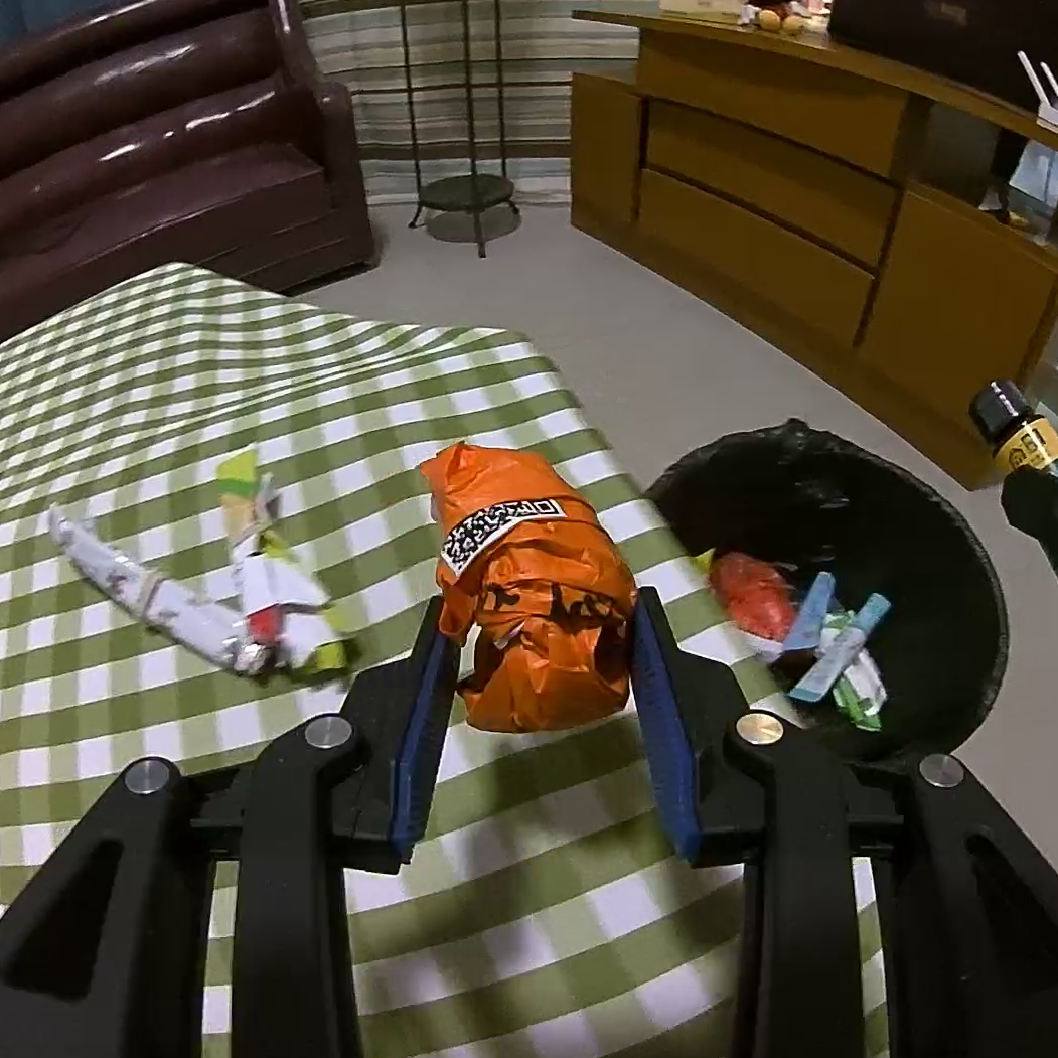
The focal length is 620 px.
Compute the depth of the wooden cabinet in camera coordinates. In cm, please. 99.4 centimetres
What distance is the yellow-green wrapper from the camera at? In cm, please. 17.5 centimetres
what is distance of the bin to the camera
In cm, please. 33.2 centimetres
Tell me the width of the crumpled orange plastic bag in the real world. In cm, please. 3.2 centimetres
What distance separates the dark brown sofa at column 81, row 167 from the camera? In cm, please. 125.5 centimetres
